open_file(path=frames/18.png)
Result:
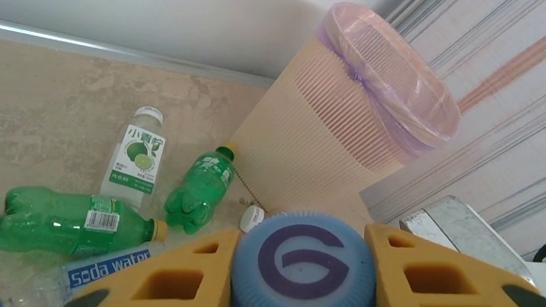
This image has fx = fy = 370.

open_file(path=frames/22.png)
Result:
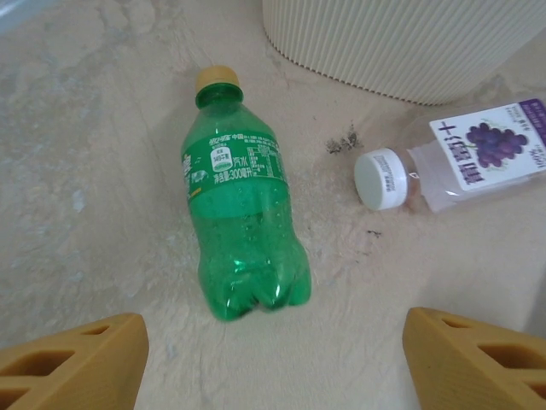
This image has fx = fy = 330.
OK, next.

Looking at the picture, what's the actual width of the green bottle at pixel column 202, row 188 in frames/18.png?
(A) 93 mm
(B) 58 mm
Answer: (B) 58 mm
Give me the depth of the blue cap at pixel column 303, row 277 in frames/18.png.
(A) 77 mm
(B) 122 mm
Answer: (A) 77 mm
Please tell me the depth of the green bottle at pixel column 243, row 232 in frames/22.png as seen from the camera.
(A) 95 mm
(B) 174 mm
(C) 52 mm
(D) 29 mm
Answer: (B) 174 mm
